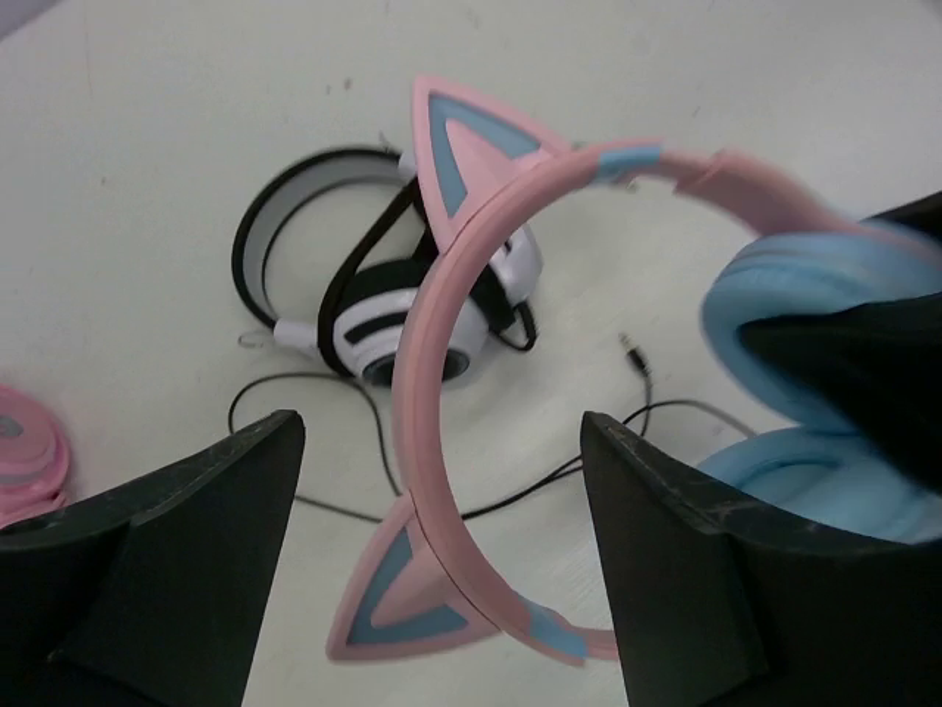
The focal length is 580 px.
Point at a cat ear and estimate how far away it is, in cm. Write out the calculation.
Pixel: (476, 143)
Edges: (414, 84), (498, 189)
Size in pixels = √((498 − 414)² + (189 − 84)²) = 134 px
Real size ≈ 4.0 cm
Depth = focal length × real size / size in pixels = 580 × 4.0 / 134 = 17.3 cm
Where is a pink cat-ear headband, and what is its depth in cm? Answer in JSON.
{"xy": [423, 589], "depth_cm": 19.0}
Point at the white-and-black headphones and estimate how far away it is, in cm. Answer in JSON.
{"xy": [364, 305], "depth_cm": 32.2}
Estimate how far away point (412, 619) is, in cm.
19.2
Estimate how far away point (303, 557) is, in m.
0.394
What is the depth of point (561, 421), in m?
0.395
